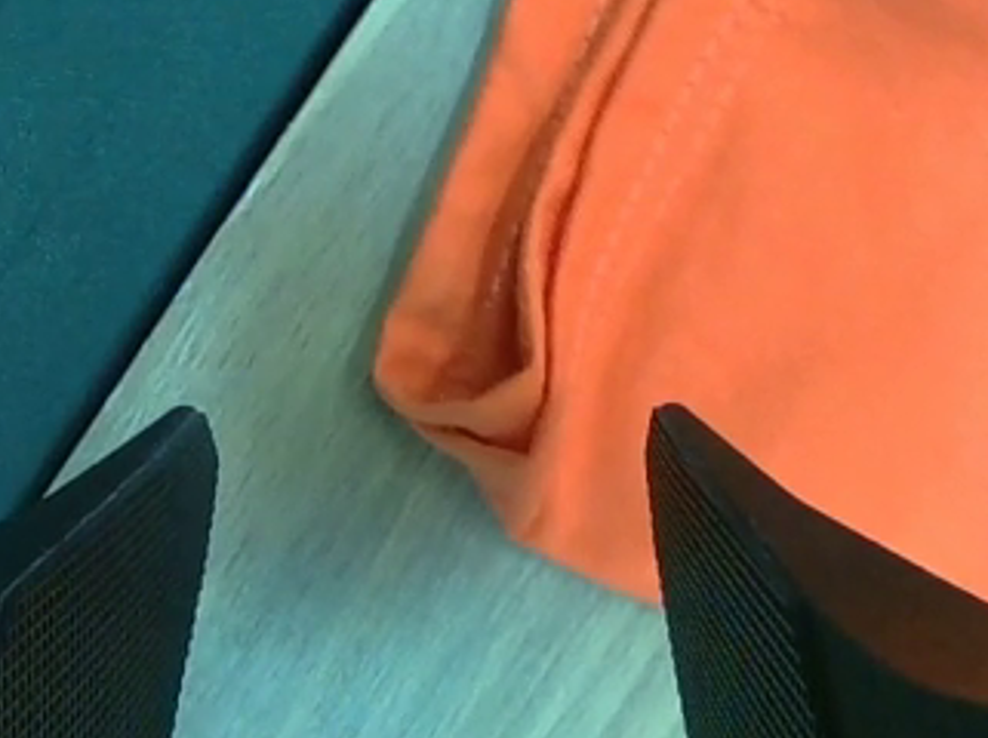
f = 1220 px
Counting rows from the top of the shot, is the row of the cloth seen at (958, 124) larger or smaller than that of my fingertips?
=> The row number is smaller for the cloth seen at (958, 124).
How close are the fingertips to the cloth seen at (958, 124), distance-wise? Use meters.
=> Looks like 0.094 m.
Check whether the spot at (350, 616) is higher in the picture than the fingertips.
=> No.
